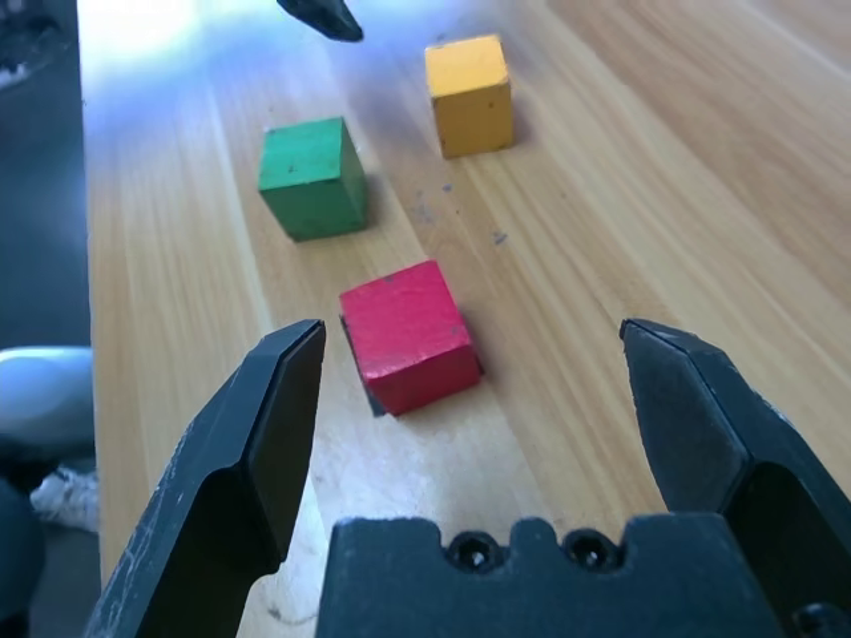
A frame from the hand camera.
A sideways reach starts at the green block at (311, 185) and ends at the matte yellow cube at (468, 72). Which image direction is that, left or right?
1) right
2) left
1) right
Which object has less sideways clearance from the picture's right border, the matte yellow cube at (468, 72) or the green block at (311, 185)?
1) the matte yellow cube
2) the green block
1) the matte yellow cube
